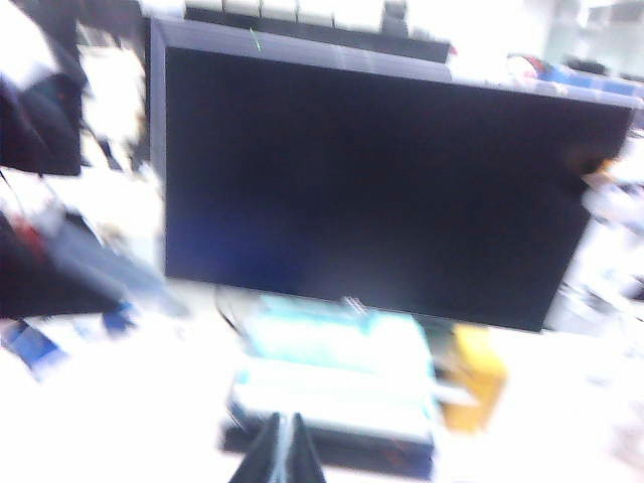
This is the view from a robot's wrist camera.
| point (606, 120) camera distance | 49.9 cm. |
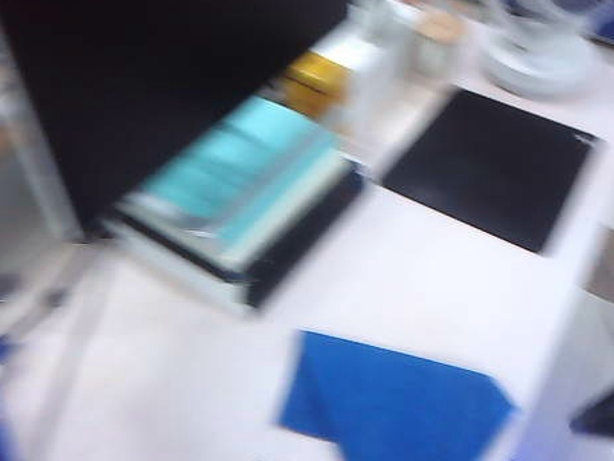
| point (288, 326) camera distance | 73.8 cm. |
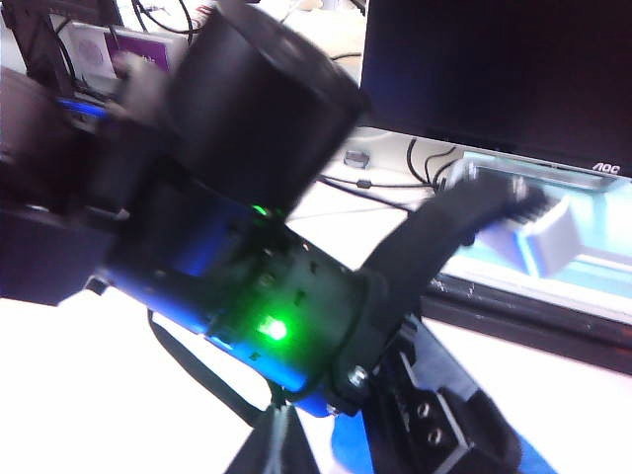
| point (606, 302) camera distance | 49.3 cm. |
